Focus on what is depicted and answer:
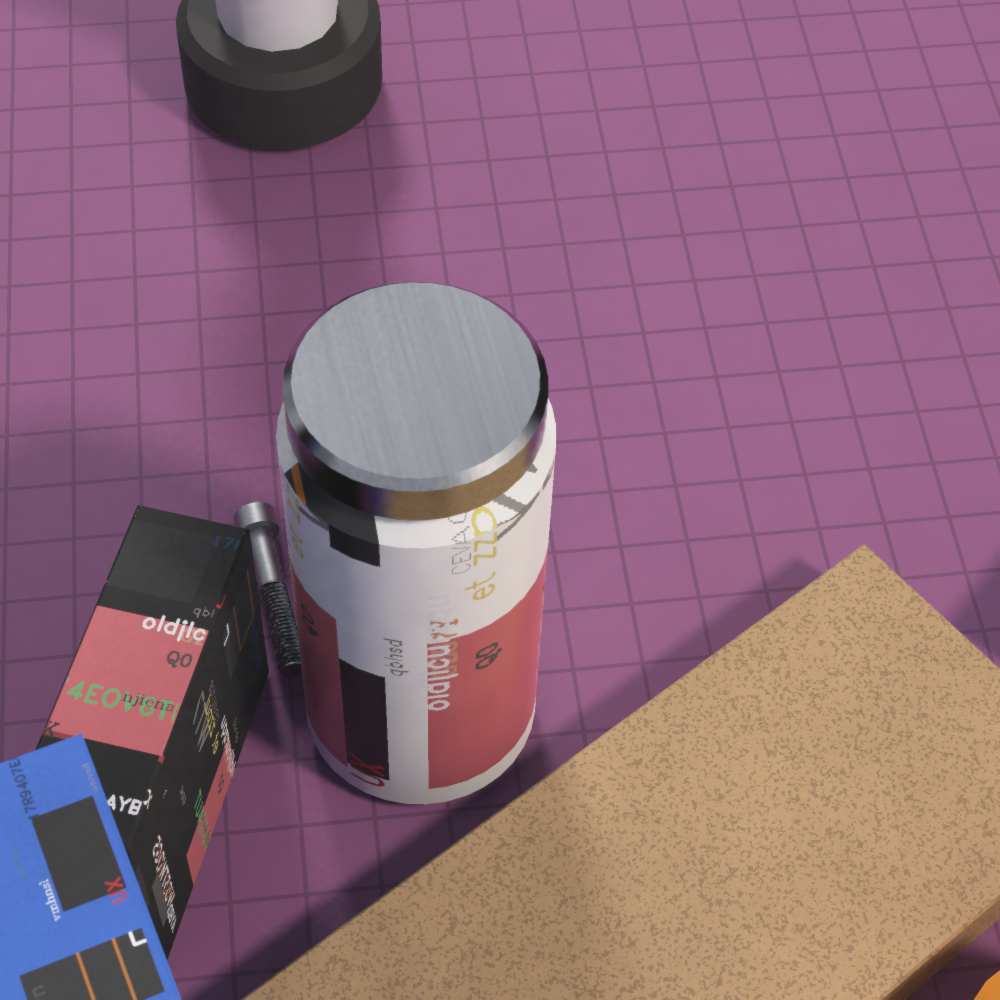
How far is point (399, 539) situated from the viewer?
0.447 meters

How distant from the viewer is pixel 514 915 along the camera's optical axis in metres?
0.512

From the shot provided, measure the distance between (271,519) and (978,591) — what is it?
0.208 meters

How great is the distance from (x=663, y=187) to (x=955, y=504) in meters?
0.153

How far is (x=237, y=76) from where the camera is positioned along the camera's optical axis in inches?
26.30

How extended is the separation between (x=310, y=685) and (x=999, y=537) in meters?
0.217

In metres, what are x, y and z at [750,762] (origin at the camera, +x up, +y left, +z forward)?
(-0.069, -0.066, 0.538)

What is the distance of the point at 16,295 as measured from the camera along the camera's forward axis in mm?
656

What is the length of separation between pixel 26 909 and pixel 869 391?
369 mm

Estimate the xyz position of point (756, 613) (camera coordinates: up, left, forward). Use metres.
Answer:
(-0.033, -0.075, 0.594)

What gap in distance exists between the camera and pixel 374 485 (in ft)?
1.425

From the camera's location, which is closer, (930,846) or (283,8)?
(930,846)

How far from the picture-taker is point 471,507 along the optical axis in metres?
0.444

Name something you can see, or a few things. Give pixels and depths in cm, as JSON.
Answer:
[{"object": "jar", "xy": [417, 535], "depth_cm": 44.7}]

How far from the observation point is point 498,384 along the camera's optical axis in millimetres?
448

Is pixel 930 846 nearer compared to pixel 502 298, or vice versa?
pixel 930 846

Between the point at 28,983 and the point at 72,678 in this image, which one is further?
the point at 72,678

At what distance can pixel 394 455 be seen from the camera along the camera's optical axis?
437 mm
